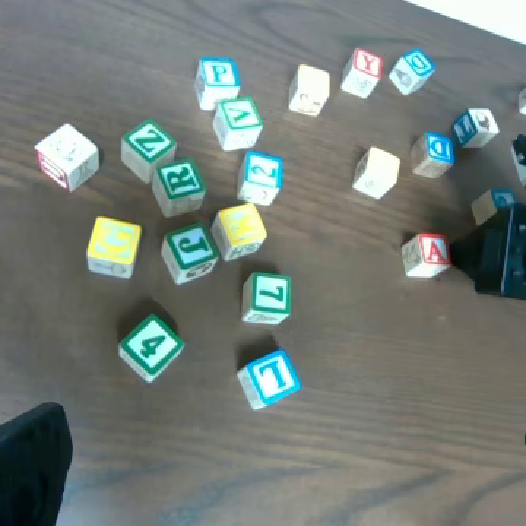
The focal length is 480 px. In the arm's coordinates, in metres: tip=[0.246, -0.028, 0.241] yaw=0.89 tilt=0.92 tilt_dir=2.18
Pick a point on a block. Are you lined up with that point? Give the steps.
Block: at (66, 152)
Where the gripper would land if lowered straight down: (162, 459)
Gap right in the image ≈ -0.094 m
Gap up in the image ≈ 0.198 m
Image right, in the arm's axes = (cos(yaw), sin(yaw)) = (cos(0.89), sin(0.89)) = (0.629, 0.777)
Image up, in the arm's axes = (-sin(yaw), cos(yaw)) = (-0.777, 0.629)
Move = gap right · image right + gap up · image up = -0.094 · (0.629, 0.777) + 0.198 · (-0.777, 0.629) = (-0.213, 0.052) m
Goal = tip + move = (0.246, -0.028) + (-0.213, 0.052) = (0.033, 0.024) m
Distance to move = √((-0.213)² + 0.052²) = 0.219 m
Lined up (within 0.02 m)? 0.219 ≥ 0.02, so no
